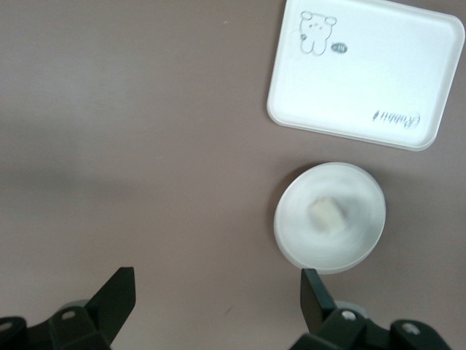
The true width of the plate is 21 cm.
